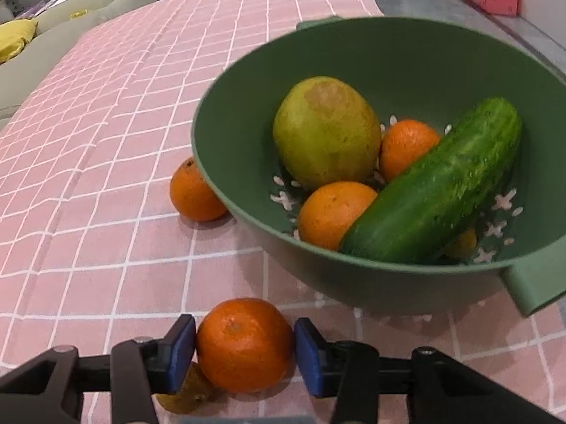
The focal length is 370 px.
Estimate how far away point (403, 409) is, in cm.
13.8
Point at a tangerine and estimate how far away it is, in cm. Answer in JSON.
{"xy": [244, 344], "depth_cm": 13.0}
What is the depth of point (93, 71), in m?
0.522
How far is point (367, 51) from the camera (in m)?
0.212
